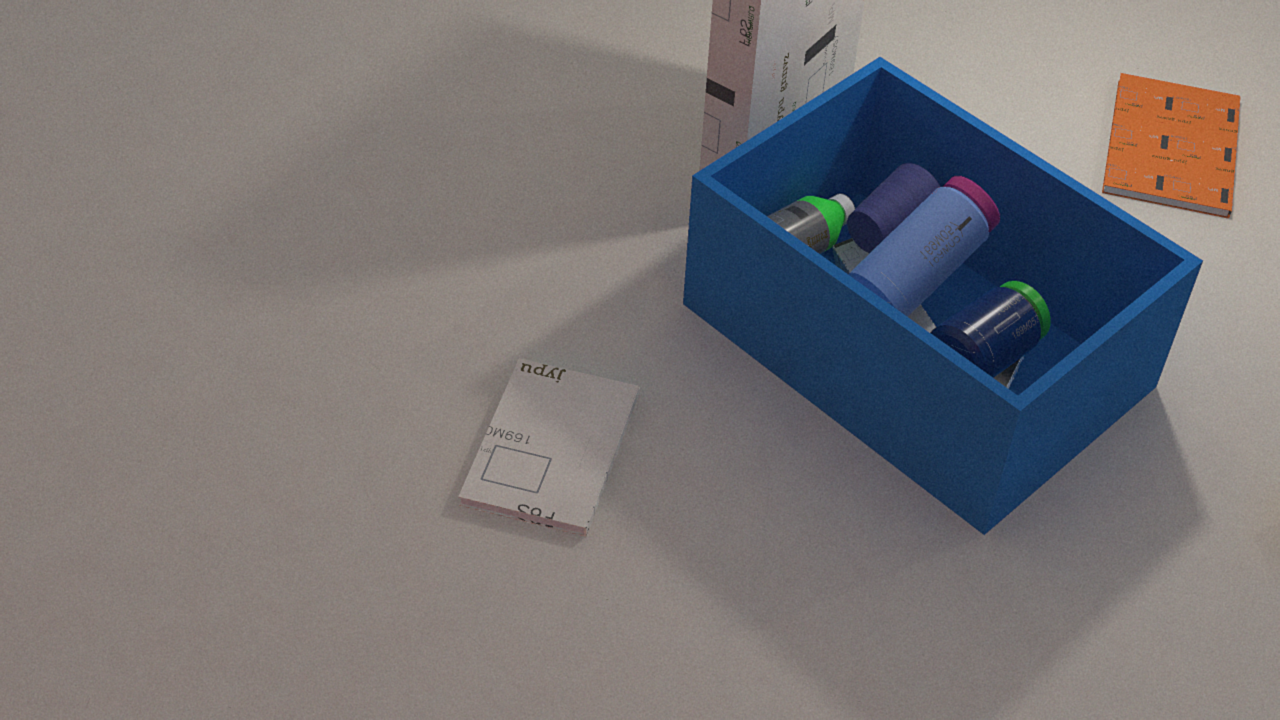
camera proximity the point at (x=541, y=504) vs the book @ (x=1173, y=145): The point at (x=541, y=504).
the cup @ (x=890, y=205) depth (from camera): 173 cm.
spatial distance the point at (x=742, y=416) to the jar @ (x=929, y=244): 23 cm.
